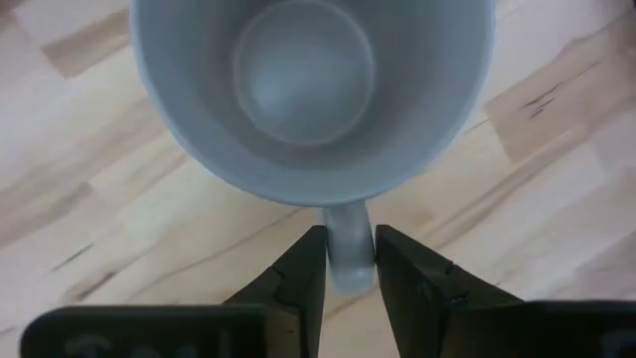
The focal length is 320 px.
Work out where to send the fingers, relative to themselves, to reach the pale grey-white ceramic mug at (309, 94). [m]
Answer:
0.015 m left, 0.039 m up and 0.069 m forward
